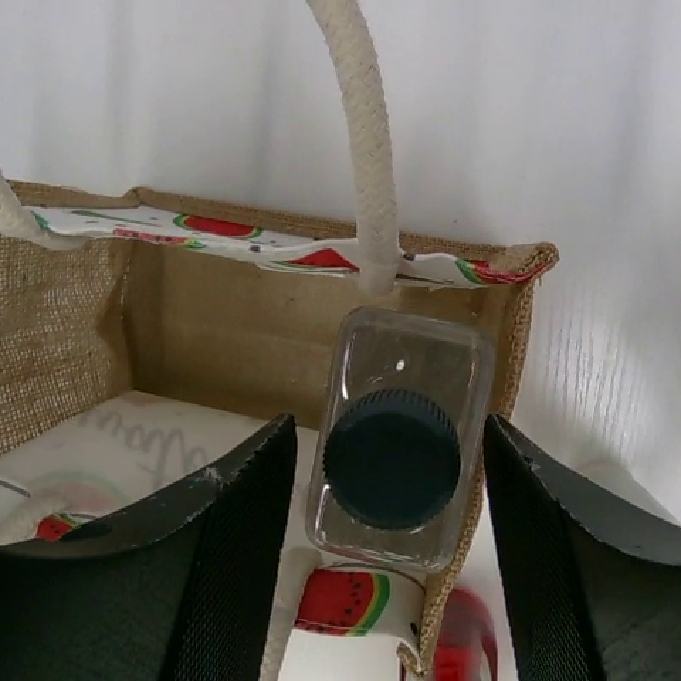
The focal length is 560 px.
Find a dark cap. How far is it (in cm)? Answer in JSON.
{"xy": [390, 457], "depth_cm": 13.5}
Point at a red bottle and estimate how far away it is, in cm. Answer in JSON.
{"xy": [466, 651], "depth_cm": 27.9}
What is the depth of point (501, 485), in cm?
11.9
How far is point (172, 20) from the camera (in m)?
0.300
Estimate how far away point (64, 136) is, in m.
0.312
